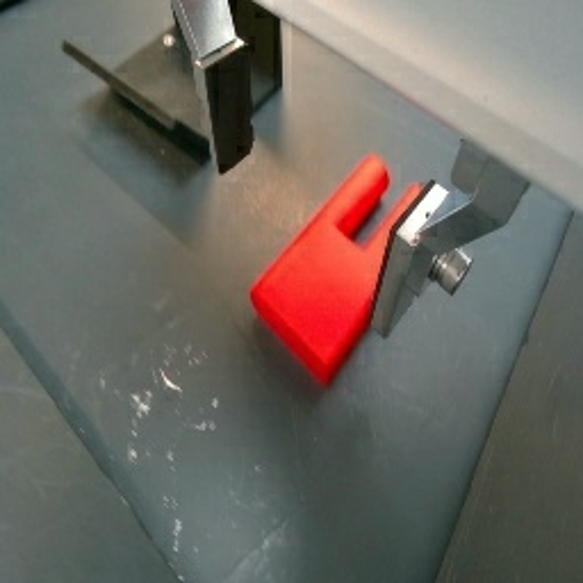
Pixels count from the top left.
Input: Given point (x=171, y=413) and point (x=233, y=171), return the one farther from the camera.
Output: That's point (x=233, y=171).
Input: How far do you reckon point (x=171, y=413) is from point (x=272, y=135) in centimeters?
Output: That's roughly 16.1 cm.
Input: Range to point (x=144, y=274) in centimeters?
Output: Roughly 20.8 cm from the viewpoint.
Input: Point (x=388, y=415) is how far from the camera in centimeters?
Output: I'd say 16.7 cm.
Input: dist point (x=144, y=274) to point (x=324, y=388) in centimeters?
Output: Around 11.5 cm, point to point.
